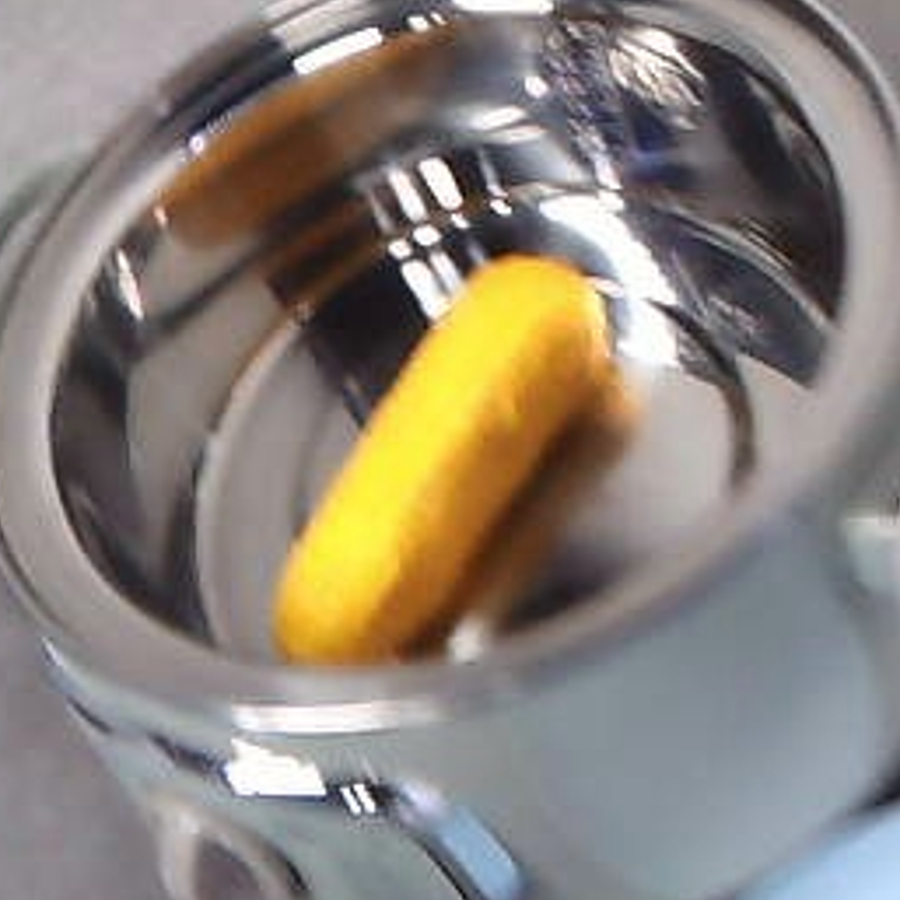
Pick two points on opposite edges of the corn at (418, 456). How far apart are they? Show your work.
True size ≈ 4.8 cm
Endpoints: (367, 418), (508, 522)
Apparent size = √((508 - 367)² + (522 - 418)²) = 175 px
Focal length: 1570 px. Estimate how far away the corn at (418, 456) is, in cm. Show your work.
Depth = focal length · true size / apparent size = 1570 · 4.8 / 175 = 43.1 cm
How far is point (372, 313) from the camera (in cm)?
47.5
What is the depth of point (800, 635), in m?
0.317
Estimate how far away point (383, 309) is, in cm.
47.5
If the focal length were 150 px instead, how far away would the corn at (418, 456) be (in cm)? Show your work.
Depth = focal length · true size / apparent size = 150 · 4.8 / 175 = 4.1 cm
